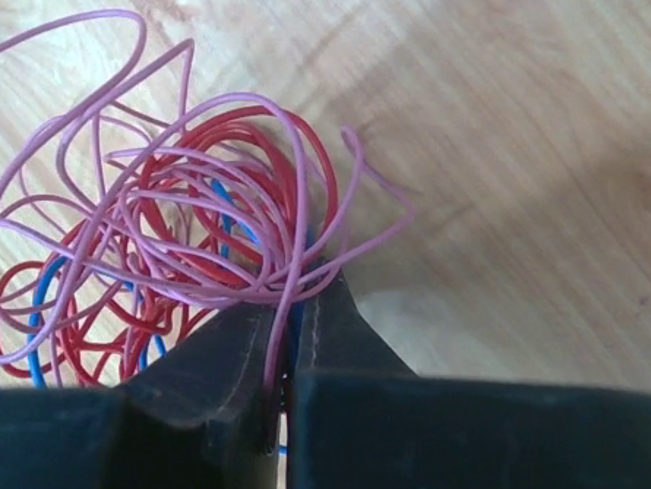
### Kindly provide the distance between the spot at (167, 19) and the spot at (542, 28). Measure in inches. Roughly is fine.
3 inches.

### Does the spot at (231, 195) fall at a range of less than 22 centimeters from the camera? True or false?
True.

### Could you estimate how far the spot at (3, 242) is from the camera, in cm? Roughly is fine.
22 centimeters.

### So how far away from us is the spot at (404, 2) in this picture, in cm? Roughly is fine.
11 centimeters.

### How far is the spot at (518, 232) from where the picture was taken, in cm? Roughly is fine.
13 centimeters.

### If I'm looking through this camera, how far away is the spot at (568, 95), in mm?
109 millimeters.

